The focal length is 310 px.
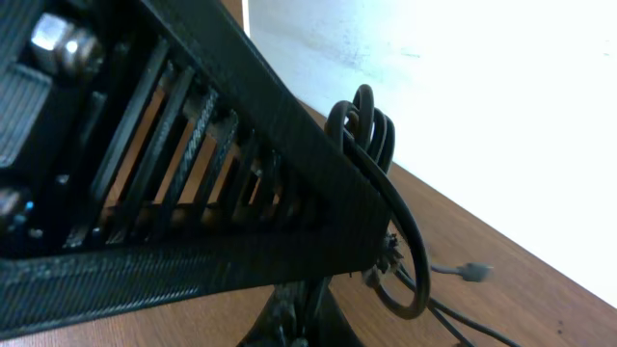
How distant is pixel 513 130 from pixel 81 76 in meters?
0.43

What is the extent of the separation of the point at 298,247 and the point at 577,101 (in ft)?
1.24

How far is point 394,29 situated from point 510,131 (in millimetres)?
216

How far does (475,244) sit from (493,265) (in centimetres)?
3.3

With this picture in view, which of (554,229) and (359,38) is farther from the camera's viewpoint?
(359,38)

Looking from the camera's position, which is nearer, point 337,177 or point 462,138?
point 337,177

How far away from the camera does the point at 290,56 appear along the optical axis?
69.0cm

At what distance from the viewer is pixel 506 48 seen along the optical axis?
34.5 centimetres

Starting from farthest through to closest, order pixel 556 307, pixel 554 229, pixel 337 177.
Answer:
pixel 554 229, pixel 556 307, pixel 337 177

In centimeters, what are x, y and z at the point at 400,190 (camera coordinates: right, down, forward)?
(14.2, 2.5, 47.0)

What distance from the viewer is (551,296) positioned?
0.34 m

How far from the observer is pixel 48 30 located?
3.6 centimetres

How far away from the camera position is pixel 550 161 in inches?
13.49

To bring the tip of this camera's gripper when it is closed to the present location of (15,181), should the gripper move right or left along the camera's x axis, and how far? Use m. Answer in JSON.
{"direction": "left", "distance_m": 0.036}

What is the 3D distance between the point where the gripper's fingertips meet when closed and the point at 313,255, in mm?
35

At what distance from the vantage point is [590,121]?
1.001 feet

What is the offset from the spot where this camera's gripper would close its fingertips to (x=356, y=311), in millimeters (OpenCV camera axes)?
(51, 103, 217)

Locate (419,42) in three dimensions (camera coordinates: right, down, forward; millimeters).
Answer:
(157, -180, 430)

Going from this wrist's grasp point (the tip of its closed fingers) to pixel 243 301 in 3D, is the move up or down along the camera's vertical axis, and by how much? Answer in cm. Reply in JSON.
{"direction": "down", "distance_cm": 9.3}

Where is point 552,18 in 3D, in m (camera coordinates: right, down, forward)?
(0.243, -0.152, 0.305)

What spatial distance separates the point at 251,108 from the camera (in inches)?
1.98

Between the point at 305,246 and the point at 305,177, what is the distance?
1.4 cm

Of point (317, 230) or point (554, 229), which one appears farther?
point (554, 229)

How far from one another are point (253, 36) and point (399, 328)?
0.74m

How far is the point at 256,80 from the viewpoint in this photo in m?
0.05

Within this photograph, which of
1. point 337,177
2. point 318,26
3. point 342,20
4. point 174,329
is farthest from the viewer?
point 318,26

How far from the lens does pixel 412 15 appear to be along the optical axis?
1.401 ft
